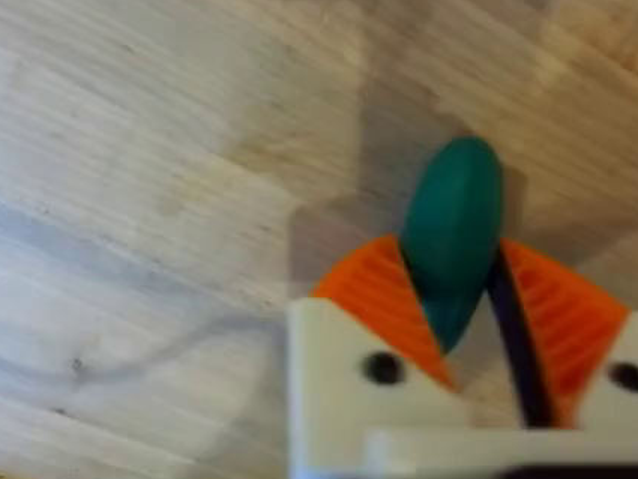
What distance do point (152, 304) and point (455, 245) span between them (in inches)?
4.60

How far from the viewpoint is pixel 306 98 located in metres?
0.182

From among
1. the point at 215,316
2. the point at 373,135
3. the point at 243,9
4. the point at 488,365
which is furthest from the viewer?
the point at 488,365

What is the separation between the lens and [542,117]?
190mm

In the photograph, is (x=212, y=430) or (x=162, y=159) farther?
(x=212, y=430)

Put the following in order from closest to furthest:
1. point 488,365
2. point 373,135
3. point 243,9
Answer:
point 243,9
point 373,135
point 488,365

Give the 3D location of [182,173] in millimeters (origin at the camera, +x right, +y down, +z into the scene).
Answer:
(-48, -23, 190)

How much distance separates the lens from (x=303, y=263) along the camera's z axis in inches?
8.23

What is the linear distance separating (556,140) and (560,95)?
16mm

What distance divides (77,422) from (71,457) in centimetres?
2.1

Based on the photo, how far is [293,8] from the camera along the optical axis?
169mm

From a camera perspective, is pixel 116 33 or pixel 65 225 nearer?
pixel 116 33

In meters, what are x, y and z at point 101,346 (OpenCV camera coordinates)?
(-0.088, 0.043, 0.220)

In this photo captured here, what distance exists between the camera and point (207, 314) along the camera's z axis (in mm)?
216

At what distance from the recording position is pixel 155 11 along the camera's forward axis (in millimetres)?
167

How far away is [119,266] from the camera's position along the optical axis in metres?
0.205

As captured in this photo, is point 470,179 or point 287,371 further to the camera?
point 287,371

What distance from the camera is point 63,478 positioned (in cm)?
25.1

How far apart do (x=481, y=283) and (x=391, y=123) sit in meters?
0.066

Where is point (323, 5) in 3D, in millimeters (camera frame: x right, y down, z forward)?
(1, -73, 169)

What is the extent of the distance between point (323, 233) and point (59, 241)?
0.096 meters

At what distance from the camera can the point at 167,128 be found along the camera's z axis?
0.183 meters

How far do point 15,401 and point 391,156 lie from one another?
18.5 centimetres
